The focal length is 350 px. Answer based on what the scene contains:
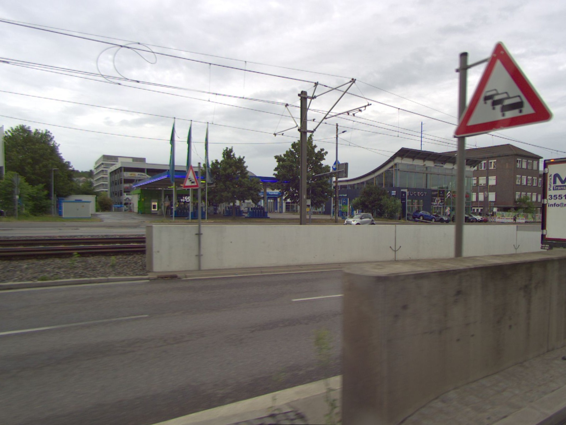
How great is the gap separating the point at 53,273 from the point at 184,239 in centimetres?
343

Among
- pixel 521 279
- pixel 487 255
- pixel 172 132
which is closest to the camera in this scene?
pixel 521 279

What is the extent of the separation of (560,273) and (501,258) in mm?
16017

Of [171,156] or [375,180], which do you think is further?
[375,180]

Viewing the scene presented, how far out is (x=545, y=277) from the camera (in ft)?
9.82

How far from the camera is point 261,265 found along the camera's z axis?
11.9 metres

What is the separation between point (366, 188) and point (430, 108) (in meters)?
55.7

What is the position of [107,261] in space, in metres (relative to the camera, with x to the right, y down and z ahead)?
(-5.10, 1.38, 10.39)

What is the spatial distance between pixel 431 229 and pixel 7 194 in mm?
36483

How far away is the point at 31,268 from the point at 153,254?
2.94 m

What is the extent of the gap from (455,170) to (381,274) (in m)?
65.8

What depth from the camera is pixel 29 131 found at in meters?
48.3

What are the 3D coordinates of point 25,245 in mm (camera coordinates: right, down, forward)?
(-8414, 1034, 11759)

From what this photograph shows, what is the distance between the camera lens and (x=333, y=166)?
44.1 m

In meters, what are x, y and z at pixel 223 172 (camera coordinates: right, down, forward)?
(-6.30, -4.02, 37.08)

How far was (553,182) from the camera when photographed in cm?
1068

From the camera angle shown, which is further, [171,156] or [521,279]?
[171,156]

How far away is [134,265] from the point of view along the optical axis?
34.1ft

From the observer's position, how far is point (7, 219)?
2648 centimetres

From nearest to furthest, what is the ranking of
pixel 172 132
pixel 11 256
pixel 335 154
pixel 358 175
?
1. pixel 11 256
2. pixel 172 132
3. pixel 335 154
4. pixel 358 175

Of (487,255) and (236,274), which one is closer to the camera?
(236,274)

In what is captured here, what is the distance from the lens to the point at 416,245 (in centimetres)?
1623

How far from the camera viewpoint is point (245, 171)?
130ft
